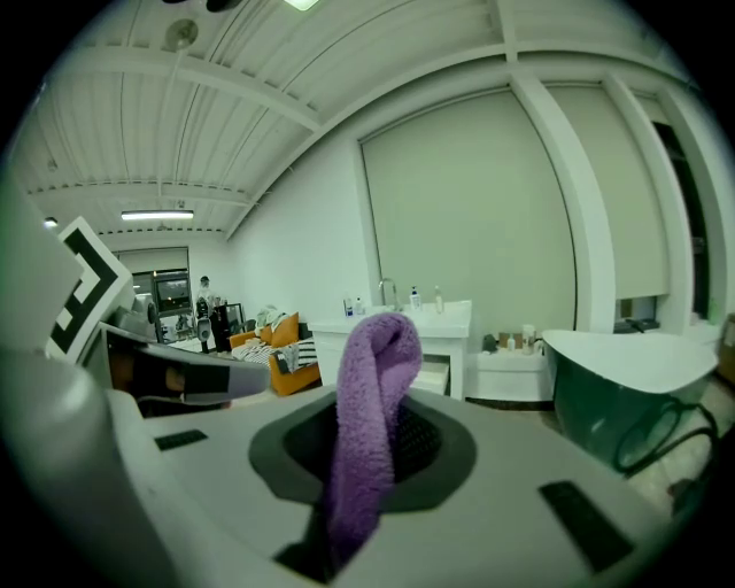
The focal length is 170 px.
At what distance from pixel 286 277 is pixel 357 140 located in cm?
184.6

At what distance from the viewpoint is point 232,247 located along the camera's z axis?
11.636 ft

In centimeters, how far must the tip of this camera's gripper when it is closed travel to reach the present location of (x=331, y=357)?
110.6

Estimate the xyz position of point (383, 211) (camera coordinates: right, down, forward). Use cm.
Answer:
(11.9, -77.4, 148.1)

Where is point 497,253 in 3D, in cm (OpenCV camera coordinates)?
(90.6, -30.9, 104.5)

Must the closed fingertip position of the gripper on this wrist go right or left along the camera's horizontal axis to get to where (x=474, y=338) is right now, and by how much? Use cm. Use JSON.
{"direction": "right", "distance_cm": 75.7}

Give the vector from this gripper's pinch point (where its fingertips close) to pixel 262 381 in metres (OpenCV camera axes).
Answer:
(-0.081, 0.017, 0.014)

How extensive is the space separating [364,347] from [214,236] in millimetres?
5142

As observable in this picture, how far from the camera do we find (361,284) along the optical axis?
1.48m

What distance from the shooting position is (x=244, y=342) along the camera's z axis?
226.6cm

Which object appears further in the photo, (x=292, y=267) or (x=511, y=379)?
(x=292, y=267)

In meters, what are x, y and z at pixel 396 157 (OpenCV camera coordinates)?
(0.245, -1.267, 1.322)

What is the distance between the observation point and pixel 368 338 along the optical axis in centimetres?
8.5

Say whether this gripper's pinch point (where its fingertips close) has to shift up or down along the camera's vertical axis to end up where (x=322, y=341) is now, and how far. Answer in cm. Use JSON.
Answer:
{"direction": "down", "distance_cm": 25.8}

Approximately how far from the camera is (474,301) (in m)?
1.18

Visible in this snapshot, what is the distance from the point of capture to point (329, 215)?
161.4cm

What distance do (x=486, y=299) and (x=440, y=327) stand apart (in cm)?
73.0

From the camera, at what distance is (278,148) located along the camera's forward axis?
163.3 cm

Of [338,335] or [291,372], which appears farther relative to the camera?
[291,372]

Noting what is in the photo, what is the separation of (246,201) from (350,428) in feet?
11.53

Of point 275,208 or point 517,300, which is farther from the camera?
point 275,208

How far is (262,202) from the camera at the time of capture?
8.009ft

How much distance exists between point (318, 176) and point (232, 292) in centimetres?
356.2

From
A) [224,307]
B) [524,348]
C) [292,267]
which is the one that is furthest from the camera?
[224,307]

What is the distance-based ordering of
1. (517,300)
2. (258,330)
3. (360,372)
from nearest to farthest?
(360,372) < (517,300) < (258,330)

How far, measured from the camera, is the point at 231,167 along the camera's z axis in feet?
5.43

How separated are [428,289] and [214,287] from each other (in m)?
4.50
